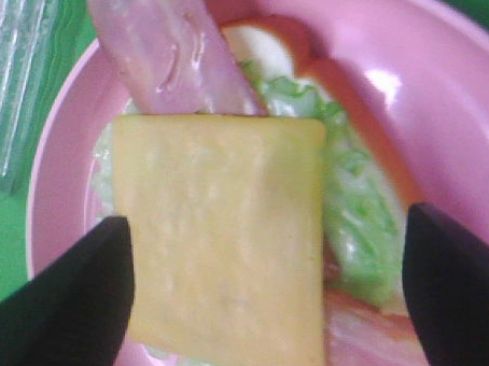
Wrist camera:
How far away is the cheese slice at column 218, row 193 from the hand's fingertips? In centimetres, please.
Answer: Around 5.7 cm
